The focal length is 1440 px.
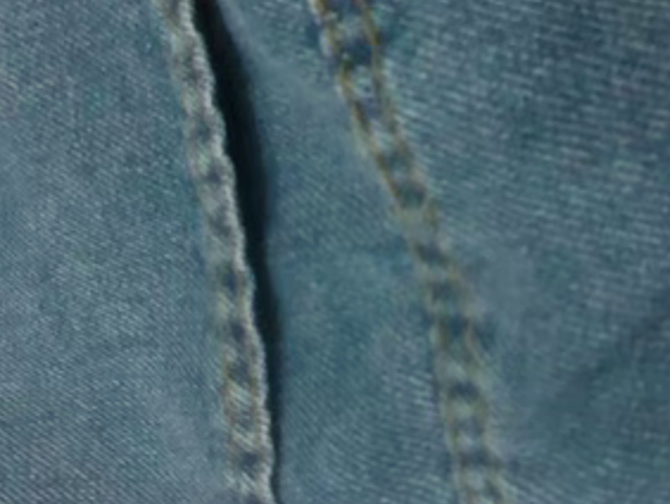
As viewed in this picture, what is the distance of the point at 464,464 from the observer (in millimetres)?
180

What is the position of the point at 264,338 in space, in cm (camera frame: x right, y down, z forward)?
(-1.0, 1.2, 20.3)

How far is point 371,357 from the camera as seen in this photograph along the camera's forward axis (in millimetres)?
189

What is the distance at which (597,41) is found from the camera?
0.500 ft

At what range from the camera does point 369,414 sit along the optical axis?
192 mm

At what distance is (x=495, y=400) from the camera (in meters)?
0.174

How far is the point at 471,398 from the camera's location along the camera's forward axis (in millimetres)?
177

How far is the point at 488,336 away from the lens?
172 mm

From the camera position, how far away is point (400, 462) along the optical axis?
189 millimetres

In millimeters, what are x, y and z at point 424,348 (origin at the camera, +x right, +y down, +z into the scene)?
(11, 12, 181)

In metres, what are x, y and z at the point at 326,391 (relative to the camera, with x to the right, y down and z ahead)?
(-0.001, 0.019, 0.197)

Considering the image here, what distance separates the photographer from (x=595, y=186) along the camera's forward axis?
6.14 inches
